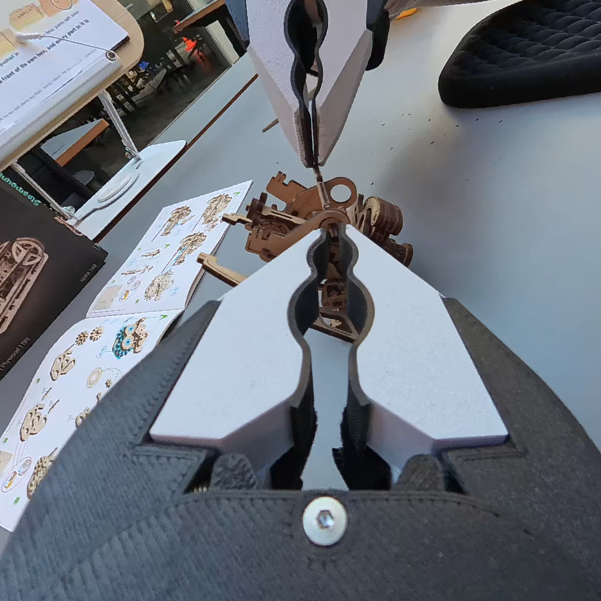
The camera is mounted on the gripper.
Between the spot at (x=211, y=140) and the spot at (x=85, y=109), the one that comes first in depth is the spot at (x=211, y=140).
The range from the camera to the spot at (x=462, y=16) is 347 mm.
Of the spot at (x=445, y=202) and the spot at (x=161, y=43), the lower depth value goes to the spot at (x=445, y=202).
